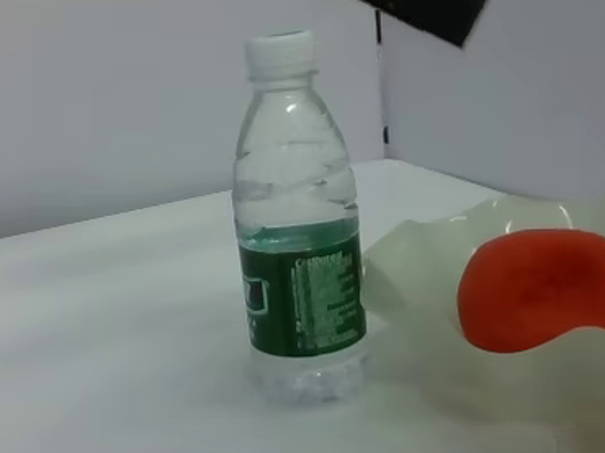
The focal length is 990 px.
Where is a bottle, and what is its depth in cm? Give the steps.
Location: (293, 177)
Endpoints: (278, 37), (316, 401)
Span in the image = √((316 − 278)² + (401 − 37)²) = 366 px
True span ≈ 17.7 cm
Depth = focal length × true span ÷ span in the image = 990 × 17.7 ÷ 366 = 47.9 cm
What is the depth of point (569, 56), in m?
0.711
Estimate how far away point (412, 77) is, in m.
0.904
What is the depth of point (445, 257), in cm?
56.8
